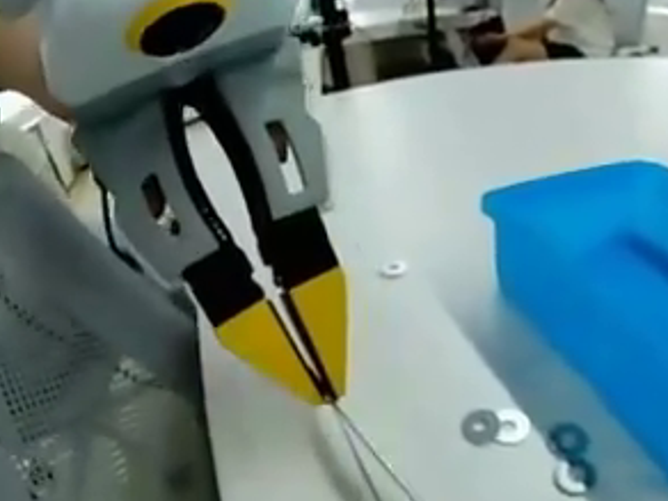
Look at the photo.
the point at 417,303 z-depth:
25.0 cm
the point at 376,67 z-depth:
262.4 cm
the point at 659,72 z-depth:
68.9 cm
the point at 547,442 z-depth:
16.0 cm
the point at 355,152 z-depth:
47.2 cm
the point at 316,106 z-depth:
65.6 cm
